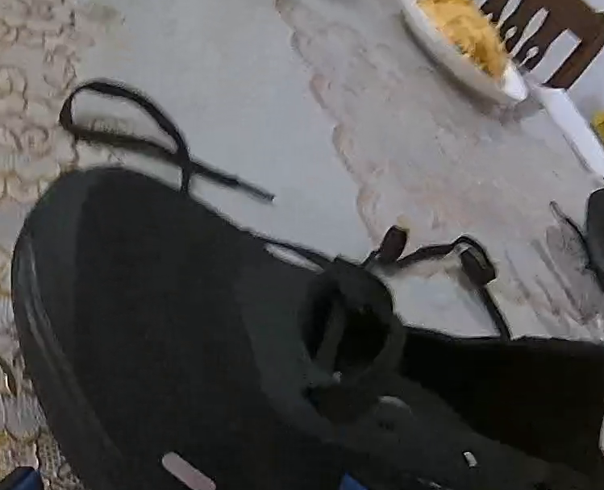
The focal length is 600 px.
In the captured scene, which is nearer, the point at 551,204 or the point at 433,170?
the point at 433,170

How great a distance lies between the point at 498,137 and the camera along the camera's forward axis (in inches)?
25.49

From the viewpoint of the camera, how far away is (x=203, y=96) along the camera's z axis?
1.140 ft

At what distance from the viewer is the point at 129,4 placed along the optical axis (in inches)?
14.37

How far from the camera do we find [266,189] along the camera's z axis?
1.078 ft

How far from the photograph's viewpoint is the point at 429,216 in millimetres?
428

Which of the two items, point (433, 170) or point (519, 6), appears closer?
point (433, 170)

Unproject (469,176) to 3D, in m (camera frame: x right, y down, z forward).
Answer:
(0.150, -0.064, 0.521)

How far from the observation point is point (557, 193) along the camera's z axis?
682mm

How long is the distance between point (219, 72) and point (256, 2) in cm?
14.0

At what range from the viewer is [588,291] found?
0.569 metres

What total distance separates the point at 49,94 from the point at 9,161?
0.180ft

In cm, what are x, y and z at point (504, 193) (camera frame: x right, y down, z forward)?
(19.4, -5.3, 55.4)

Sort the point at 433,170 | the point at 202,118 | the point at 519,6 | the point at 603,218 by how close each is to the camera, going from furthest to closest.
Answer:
the point at 519,6, the point at 603,218, the point at 433,170, the point at 202,118

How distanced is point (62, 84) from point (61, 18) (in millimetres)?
63

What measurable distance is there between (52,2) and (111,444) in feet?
0.941

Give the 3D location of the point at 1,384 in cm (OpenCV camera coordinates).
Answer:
(-10.0, 4.5, 17.9)

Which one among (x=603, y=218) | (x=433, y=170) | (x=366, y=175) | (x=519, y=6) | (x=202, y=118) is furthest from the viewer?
(x=519, y=6)

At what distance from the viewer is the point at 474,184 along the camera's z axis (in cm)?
51.6

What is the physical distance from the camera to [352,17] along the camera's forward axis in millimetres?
592

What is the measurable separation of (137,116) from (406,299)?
7.14 inches

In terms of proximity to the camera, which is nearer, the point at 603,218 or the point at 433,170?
the point at 433,170

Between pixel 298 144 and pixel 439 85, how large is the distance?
0.308 meters
